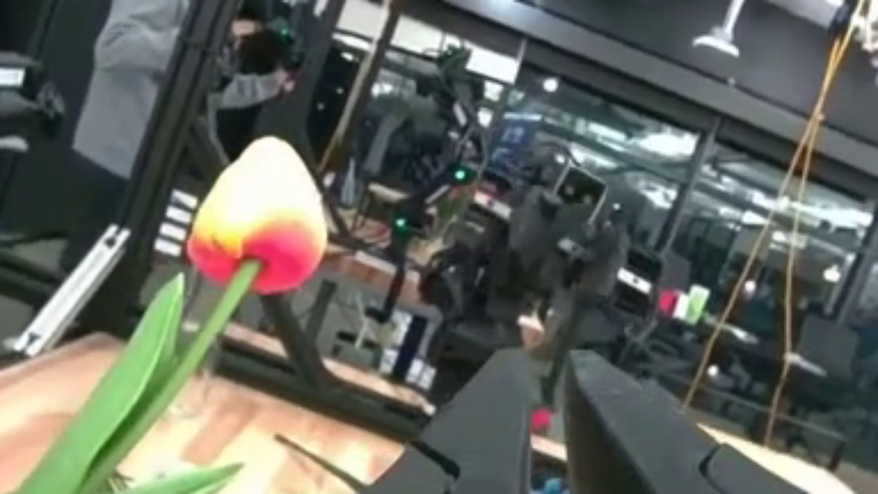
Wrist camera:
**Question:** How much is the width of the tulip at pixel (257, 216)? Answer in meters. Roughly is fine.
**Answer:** 0.03 meters

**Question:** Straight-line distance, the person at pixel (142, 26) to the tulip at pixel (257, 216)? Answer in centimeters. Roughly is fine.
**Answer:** 199 centimeters

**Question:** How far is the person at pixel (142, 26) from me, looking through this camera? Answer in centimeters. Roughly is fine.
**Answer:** 188 centimeters

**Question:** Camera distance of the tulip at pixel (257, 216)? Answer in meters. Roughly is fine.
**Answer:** 0.18 meters

